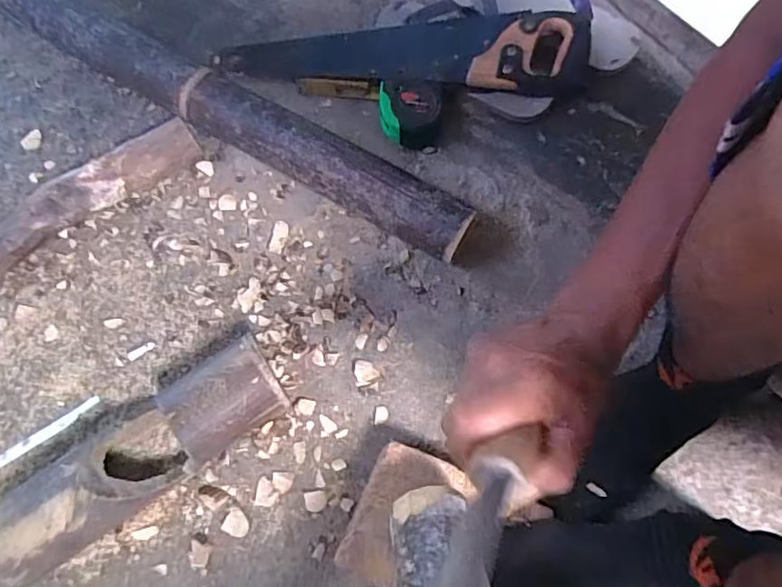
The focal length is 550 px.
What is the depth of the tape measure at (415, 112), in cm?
66.2
